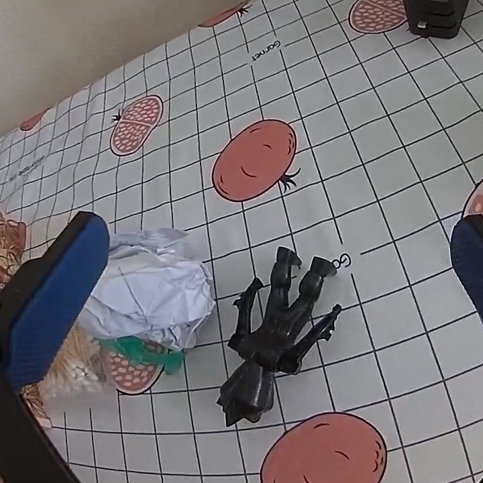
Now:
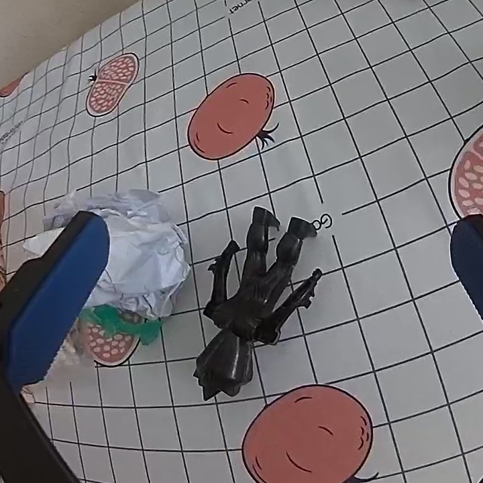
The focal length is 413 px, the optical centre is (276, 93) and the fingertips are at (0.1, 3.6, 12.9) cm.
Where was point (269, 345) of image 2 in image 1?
[291, 375]
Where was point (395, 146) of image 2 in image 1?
[410, 190]
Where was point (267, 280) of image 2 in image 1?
[290, 315]
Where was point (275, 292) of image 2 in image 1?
[297, 326]
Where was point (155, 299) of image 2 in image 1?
[181, 331]
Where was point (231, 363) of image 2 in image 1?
[253, 391]
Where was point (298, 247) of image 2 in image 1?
[319, 284]
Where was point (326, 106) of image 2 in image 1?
[345, 152]
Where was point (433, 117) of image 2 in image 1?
[446, 163]
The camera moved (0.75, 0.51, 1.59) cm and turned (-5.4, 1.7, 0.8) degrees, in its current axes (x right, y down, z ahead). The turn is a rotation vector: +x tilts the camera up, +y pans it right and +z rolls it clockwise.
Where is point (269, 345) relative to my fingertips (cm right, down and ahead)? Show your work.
In image 1: (291, 375)
Lens distortion: too large to triangulate
Estimated depth ≈ 19.2 cm
Right of the camera ≈ -0.3 cm
Down from the camera ≈ 13.5 cm
Offset = (right, down, depth) - fingertips = (-0.3, 13.5, 19.2) - (0.1, 3.6, 12.9) = (-0.4, 9.9, 6.3) cm
Between the fingers? no
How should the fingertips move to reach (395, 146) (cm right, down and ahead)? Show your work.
In image 1: (410, 190)
Lens distortion: small
Corrected for the turn = (410, 190) rotated by (5.4, -1.7, -0.8) degrees = (395, 147)
Parallax in y = 147 - 146 = 1 px, too small to triangulate
Estimated depth ≈ 23.2 cm
Right of the camera ≈ 6.9 cm
Down from the camera ≈ 3.1 cm
Offset = (right, down, depth) - fingertips = (6.9, 3.1, 23.2) - (0.1, 3.6, 12.9) = (6.8, -0.5, 10.3) cm
Between the fingers? no
